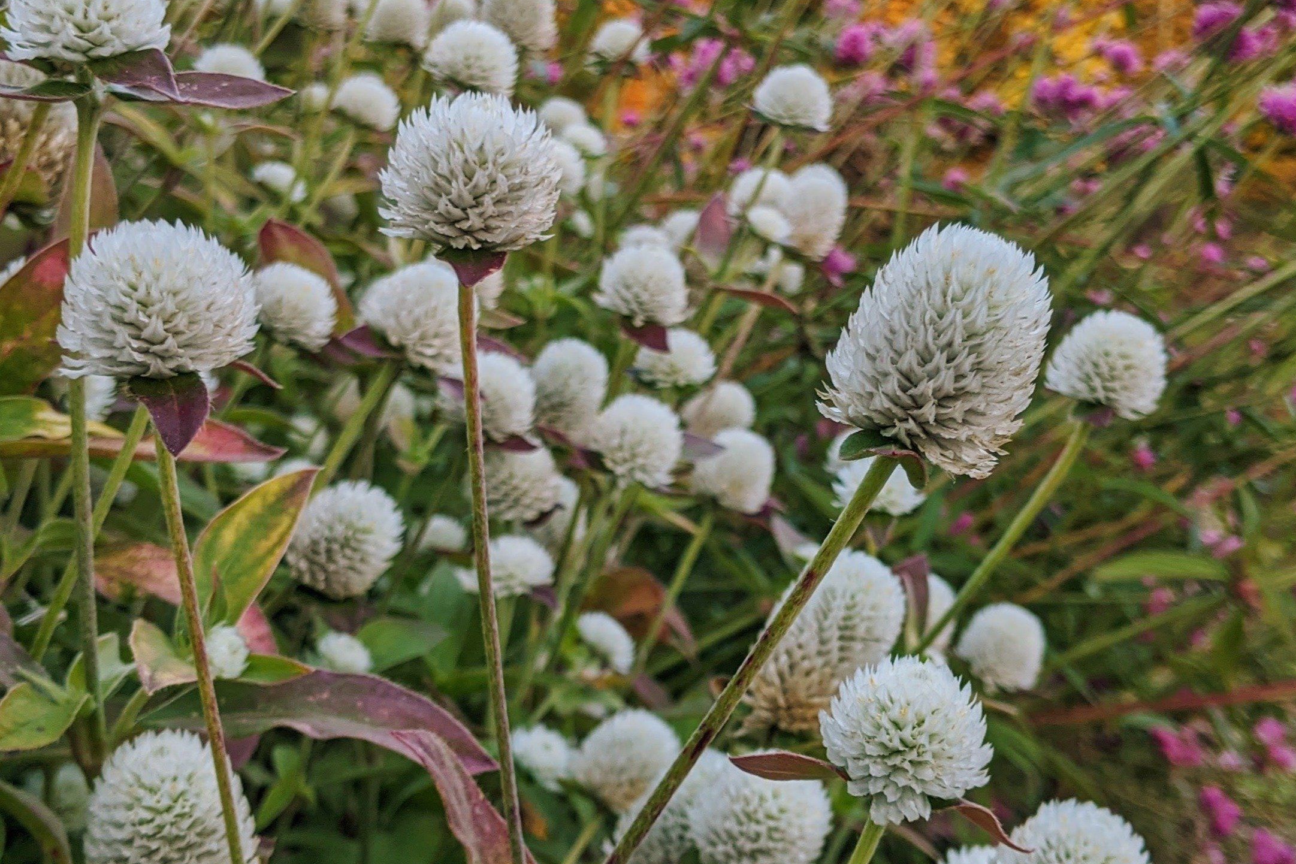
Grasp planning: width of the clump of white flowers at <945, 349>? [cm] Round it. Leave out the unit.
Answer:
2
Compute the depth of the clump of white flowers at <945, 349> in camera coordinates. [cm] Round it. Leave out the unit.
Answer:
18
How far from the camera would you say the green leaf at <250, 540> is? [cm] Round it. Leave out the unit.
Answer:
23
